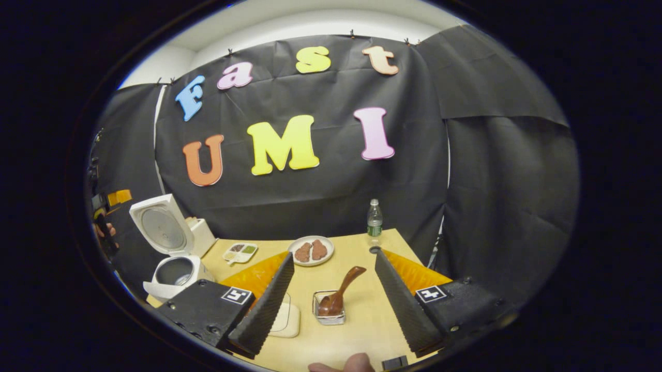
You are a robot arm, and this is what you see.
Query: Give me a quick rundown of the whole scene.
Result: A fisheye view shows two open gripper jaws over a light wooden table, with black fabric hung behind it and colorful letters spelling "Fast UMI". On the table are an open white rice cooker, a plate of brown food, a small divided dish, a clear bottle and a small container with a brown spoon or ladle in it.
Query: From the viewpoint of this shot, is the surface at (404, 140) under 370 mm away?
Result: No
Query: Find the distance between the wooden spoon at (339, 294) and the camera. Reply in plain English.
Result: Roughly 302 mm from the viewpoint.
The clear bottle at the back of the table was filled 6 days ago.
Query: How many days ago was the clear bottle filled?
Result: 6 days ago
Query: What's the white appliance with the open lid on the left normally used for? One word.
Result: Cooking
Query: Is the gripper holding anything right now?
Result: No, the jaws are open with nothing gripped between them.
